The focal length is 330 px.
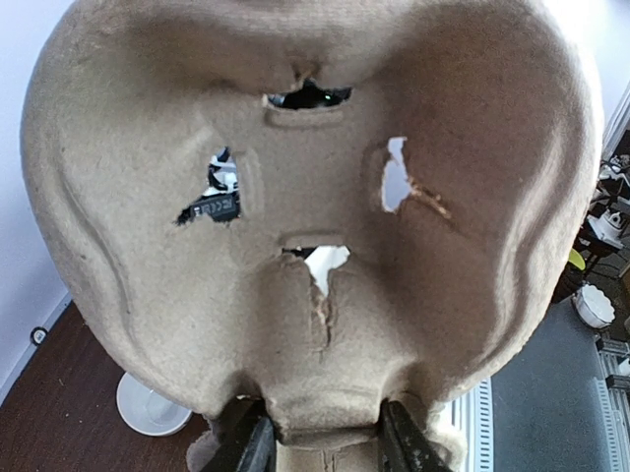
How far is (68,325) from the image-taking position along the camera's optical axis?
482mm

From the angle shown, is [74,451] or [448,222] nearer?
[448,222]

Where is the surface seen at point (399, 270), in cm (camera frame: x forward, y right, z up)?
(8.5, 2.0, -0.7)

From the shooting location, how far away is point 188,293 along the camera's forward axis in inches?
2.89

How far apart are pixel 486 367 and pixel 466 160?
0.049m

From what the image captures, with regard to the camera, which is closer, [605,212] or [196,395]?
[196,395]

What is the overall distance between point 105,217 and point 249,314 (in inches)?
1.74

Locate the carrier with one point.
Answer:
(315,216)

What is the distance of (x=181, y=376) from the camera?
2.80 inches

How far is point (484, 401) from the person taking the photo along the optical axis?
51.7 cm

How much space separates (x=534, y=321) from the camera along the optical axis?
0.063 metres

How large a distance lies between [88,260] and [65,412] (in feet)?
1.825

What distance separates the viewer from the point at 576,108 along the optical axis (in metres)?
0.041

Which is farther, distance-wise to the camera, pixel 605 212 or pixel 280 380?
pixel 605 212

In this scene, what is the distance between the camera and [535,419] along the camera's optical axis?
0.490 m

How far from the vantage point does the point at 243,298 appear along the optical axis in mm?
85

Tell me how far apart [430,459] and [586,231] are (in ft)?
4.680

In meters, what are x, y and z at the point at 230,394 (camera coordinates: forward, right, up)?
(0.080, -0.025, -0.040)
